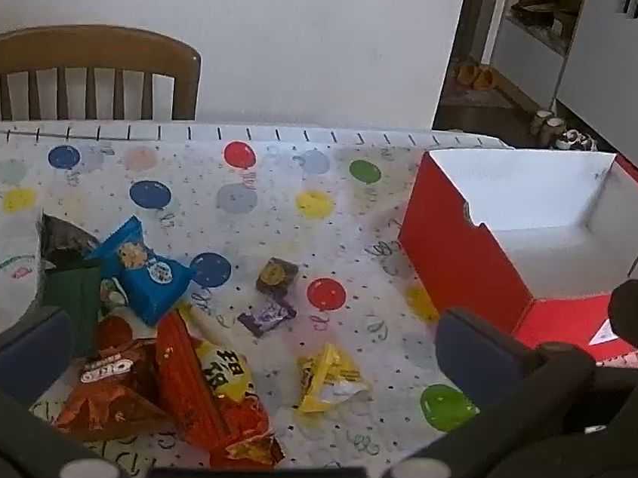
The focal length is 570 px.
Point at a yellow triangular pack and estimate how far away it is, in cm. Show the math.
Pixel: (331, 378)
Edge pixels: (301, 392), (353, 362)
Size in pixels = sqrt((353 - 301)^2 + (392 - 362)^2) = 60 px
Actual size ≈ 4.3 cm
Distance = focal length * actual size / size in pixels = 570 * 4.3 / 60 = 40.9 cm
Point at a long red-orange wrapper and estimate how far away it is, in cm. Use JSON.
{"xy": [210, 392], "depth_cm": 31.2}
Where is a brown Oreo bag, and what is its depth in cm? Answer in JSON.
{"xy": [112, 392], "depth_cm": 32.4}
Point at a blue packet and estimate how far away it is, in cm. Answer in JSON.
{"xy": [149, 275], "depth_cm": 45.3}
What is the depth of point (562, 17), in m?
2.501
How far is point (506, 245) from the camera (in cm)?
57.5
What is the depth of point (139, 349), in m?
0.358
